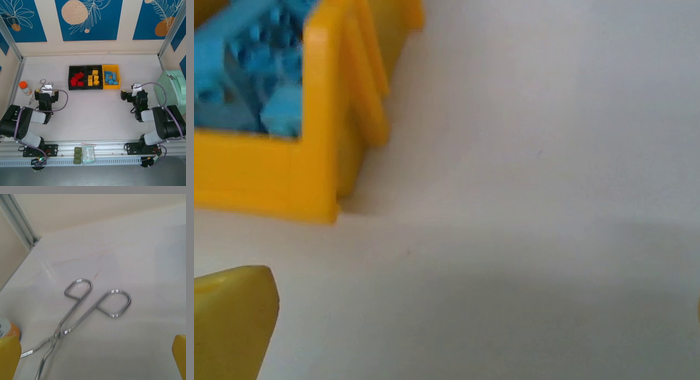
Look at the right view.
Prompt: Which way in the onboard image, up or down, gets the tool pointing at the yellow bin near column 339, row 83?
Response: up

Prompt: Which way is the yellow bin near column 339, row 83 from the fingertips, left or right, and how far, in centimeters?
Response: left by 5.2

Prompt: How much approach distance remains between the fingertips and the yellow bin near column 339, row 83, in centimeters? Leave out the unit.
Response: 7.0

